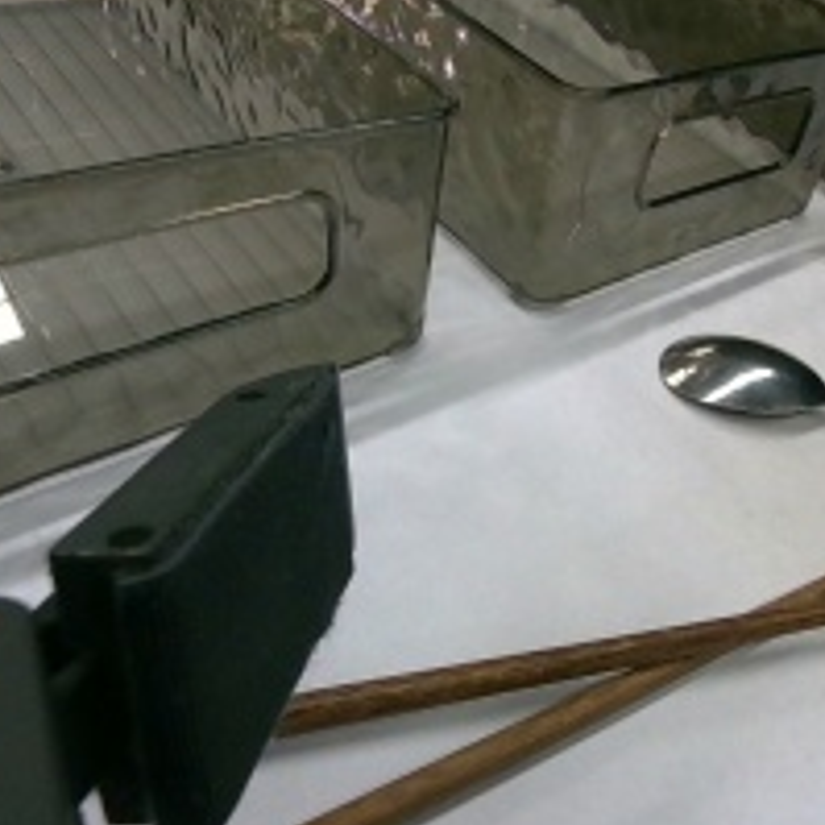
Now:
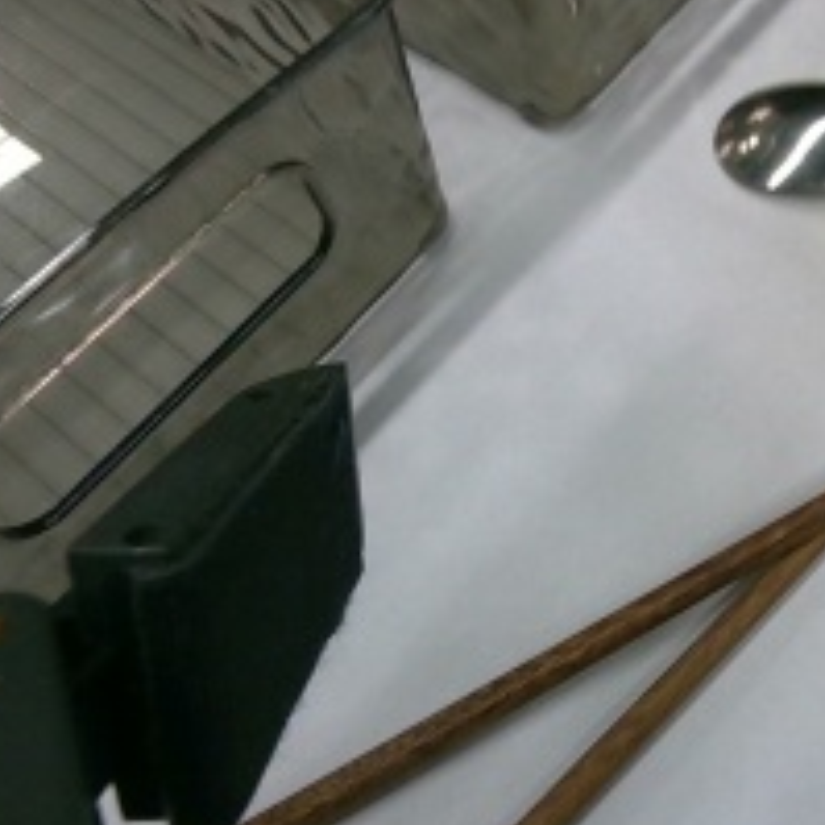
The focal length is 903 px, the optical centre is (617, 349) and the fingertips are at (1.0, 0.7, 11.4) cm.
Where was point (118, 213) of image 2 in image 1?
[149, 161]
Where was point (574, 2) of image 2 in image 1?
[582, 204]
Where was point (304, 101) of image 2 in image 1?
[358, 153]
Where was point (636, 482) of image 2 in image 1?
[510, 582]
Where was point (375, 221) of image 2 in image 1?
[351, 310]
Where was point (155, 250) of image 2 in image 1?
[169, 204]
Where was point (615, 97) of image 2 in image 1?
[589, 305]
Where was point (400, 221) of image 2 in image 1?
[371, 321]
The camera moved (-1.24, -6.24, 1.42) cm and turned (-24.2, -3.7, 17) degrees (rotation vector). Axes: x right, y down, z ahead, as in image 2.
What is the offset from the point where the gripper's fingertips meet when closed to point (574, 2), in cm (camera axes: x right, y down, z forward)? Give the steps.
Match in image 1: (582, 204)
Lens distortion: small
Corrected for the turn = (582, 204) rotated by (24.2, 3.7, -17) degrees = (528, -225)
Shift in y = -225 − 2 = -227 px
Pixels from centre = -225 − 349 = -574 px
Depth = (focal length × move down − pixels from centre × move ahead) / shift = (903 × (-6.24) − (-574) × 1.42) / (-227) = (-5634.72 − (-815.08)) / (-227) = -4819.64 / (-227) = 21.2 cm
Right of the camera = (x − centre x) × depth / focal length = (574 − 617) × 21.2 / 903 = -1.0 cm
Down from the camera = (y − centre y) × depth / focal length = (2 − 349) × 21.2 / 903 = -8.1 cm
From the fingertips = (right, down, depth) − fingertips = (-1.0, -8.1, 21.2) − (1.0, 0.7, 11.4) = (-2.0, -8.8, 9.8) cm
Between the fingers? no
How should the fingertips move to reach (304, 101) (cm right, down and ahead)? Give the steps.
Match in image 1: (358, 153)
Lens distortion: small
Corrected for the turn = (358, 153) rotated by (24.2, 3.7, -17) degrees = (262, -201)
Shift in y = -201 − 101 = -302 px
Pixels from centre = -201 − 349 = -550 px
Depth = (focal length × move down − pixels from centre × move ahead) / shift = (903 × (-6.24) − (-550) × 1.42) / (-302) = (-5634.72 − (-781)) / (-302) = -4853.72 / (-302) = 16.1 cm
Right of the camera = (x − centre x) × depth / focal length = (304 − 617) × 16.1 / 903 = -5.6 cm
Down from the camera = (y − centre y) × depth / focal length = (101 − 349) × 16.1 / 903 = -4.4 cm
From the fingertips = (right, down, depth) − fingertips = (-5.6, -4.4, 16.1) − (1.0, 0.7, 11.4) = (-6.6, -5.1, 4.7) cm
Between the fingers? no
